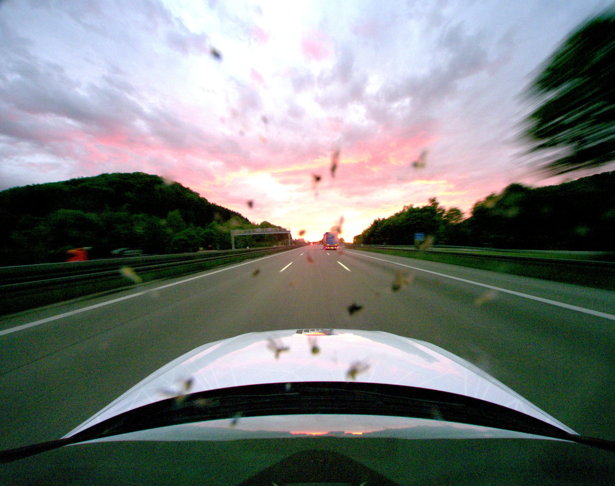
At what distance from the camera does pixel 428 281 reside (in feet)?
29.1

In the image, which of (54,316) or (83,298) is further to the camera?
(83,298)

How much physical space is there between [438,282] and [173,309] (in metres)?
8.52

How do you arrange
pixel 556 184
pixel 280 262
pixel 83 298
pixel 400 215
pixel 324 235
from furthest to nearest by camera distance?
1. pixel 400 215
2. pixel 324 235
3. pixel 556 184
4. pixel 280 262
5. pixel 83 298

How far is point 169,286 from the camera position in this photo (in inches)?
347

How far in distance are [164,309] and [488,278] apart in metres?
11.3

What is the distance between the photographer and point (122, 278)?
8.73 meters

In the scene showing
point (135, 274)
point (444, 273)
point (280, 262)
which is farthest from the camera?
point (280, 262)

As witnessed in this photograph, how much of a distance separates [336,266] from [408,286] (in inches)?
290

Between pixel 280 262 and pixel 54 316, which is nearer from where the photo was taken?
pixel 54 316

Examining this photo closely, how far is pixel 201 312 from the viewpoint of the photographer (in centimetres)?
521

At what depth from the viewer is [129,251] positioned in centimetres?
5431

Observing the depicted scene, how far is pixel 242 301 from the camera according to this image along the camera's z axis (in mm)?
6194

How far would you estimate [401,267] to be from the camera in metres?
13.5

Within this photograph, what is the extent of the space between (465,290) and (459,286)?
0.67m

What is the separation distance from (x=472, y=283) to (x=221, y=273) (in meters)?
11.4

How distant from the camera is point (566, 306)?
519cm

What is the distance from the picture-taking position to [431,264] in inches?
590

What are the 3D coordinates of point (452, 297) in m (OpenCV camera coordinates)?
(3.74, 1.48, 6.14)

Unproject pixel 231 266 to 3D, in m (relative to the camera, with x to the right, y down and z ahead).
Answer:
(-5.80, 1.77, 16.63)

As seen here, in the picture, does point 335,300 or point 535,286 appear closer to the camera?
point 335,300

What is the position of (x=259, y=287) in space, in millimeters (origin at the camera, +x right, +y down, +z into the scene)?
(-1878, 1604, 8201)

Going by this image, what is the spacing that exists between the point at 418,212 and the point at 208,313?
62987 mm
